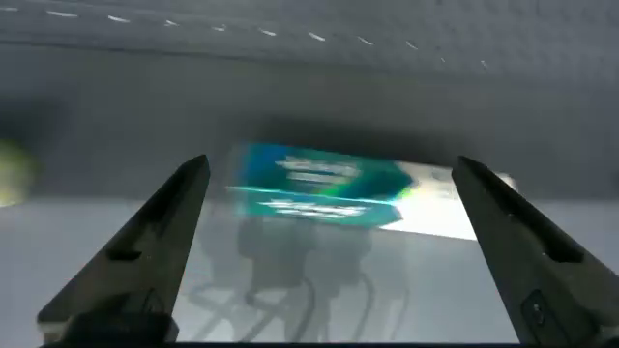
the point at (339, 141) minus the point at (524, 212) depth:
0.213 m.
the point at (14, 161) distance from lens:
0.239 m.
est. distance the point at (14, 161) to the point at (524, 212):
0.319 m.
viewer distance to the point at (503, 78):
0.381 m.
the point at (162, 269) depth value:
0.089 m.
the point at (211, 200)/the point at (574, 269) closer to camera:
The point at (574, 269).
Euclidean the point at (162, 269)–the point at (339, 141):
0.241 m.
